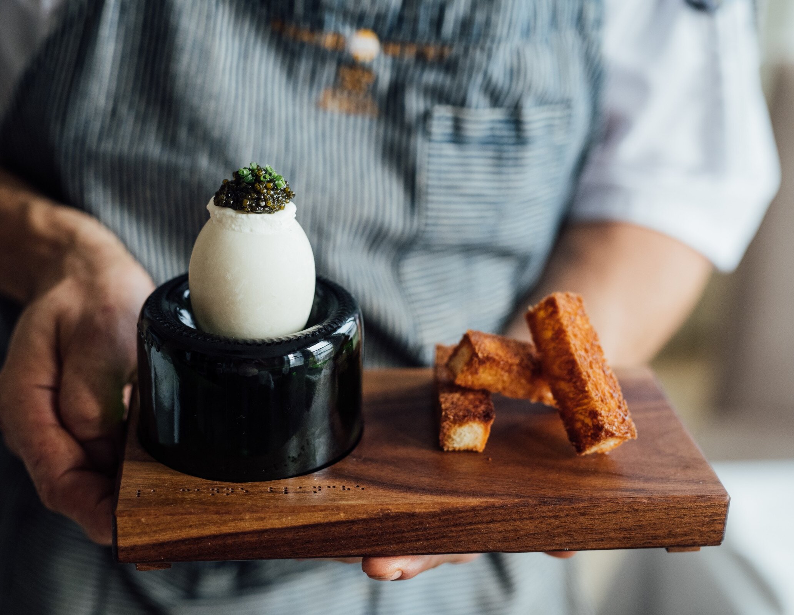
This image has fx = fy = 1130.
**Question:** The white egg shell seen at (252,274): how wide? I need it in cm.
**Answer:** 5.2 centimetres

**Question:** Can u tell how long the wooden tray seen at (438,488) is
I need it in cm.
**Answer:** 25.1 centimetres

**Question:** Quick check: width of the black ceramic vessel seen at (249,390)? I need it in cm.
**Answer:** 9.3 centimetres

